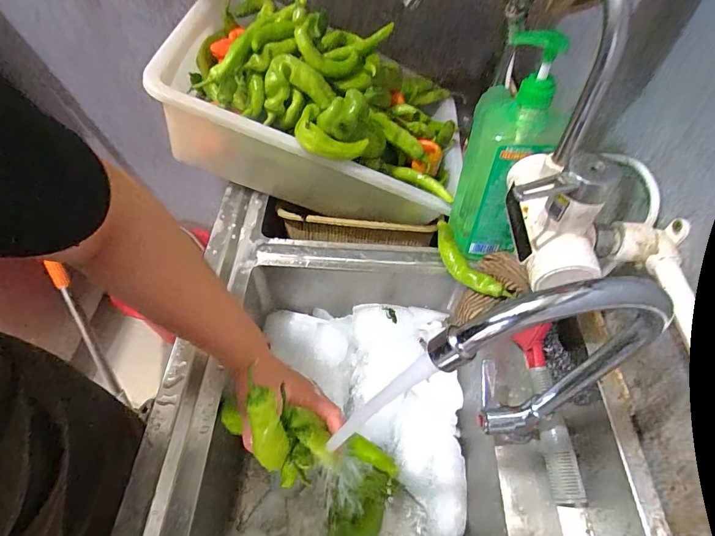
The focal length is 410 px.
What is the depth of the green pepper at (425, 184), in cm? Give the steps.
Endpoints: (389, 167), (452, 197)
True span: about 10.8 cm
Apparent span = sqrt((452 - 389)^2 + (197 - 167)^2) = 70 px
Depth = focal length * true span / apparent span = 410 * 10.8 / 70 = 63.3 cm
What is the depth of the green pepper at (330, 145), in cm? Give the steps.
Endpoints: (298, 120), (358, 157)
True span: about 9.6 cm
Apparent span = sqrt((358 - 298)^2 + (157 - 120)^2) = 70 px
Depth = focal length * true span / apparent span = 410 * 9.6 / 70 = 56.2 cm
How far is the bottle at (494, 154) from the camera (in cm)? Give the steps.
Endpoints: (539, 30), (487, 255)
True span: about 27.8 cm
Apparent span = sqrt((539 - 487)^2 + (255 - 30)^2) = 231 px
Depth = focal length * true span / apparent span = 410 * 27.8 / 231 = 49.3 cm
